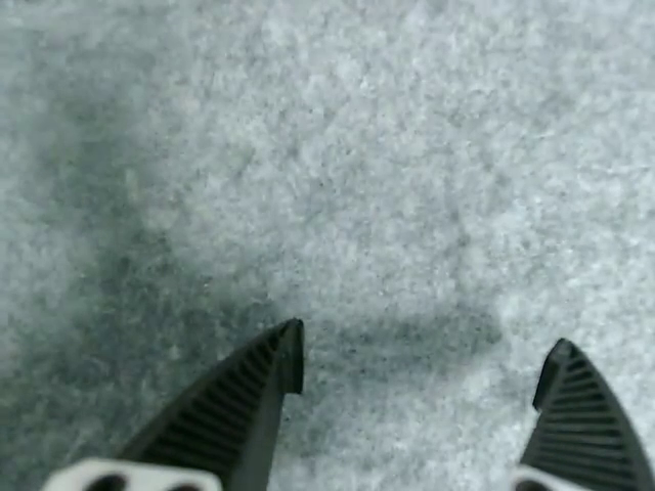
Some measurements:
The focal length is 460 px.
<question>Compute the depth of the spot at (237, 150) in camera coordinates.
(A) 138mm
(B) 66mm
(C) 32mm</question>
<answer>A</answer>
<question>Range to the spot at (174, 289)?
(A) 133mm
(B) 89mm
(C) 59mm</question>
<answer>A</answer>
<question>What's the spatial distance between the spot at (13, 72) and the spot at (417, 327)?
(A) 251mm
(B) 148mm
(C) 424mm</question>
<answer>B</answer>
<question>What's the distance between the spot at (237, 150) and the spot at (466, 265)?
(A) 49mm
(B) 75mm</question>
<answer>B</answer>
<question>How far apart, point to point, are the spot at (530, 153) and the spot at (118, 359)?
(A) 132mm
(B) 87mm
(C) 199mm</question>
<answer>A</answer>
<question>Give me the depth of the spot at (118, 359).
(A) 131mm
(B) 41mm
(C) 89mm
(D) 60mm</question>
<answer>A</answer>
